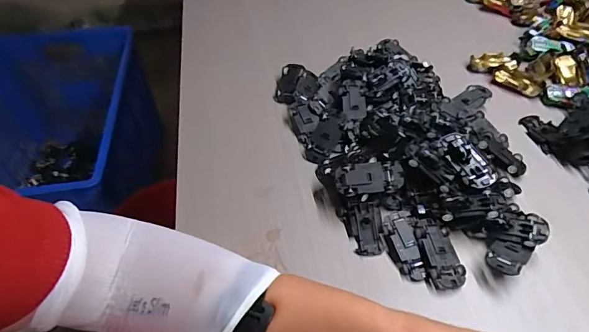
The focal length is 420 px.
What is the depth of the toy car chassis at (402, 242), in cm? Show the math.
Edge pixels: (395, 212), (414, 282)
True size ≈ 6.8 cm
Size in the image = sqrt((414 - 395)^2 + (282 - 212)^2) = 73 px
Distance from the camera = focal length * true size / size in the image = 420 * 6.8 / 73 = 39.1 cm
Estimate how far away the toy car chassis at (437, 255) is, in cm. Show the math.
Edge pixels: (429, 219), (446, 290)
True size ≈ 6.7 cm
Size in the image = sqrt((446 - 429)^2 + (290 - 219)^2) = 73 px
Distance from the camera = focal length * true size / size in the image = 420 * 6.7 / 73 = 38.5 cm
